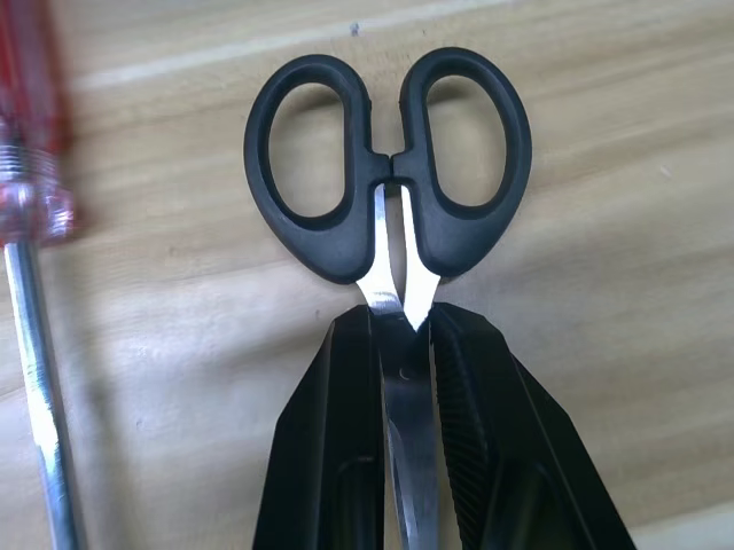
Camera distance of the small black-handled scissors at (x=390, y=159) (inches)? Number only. 4.0
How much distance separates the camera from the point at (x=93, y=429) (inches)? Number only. 4.1
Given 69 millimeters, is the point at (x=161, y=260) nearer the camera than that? No
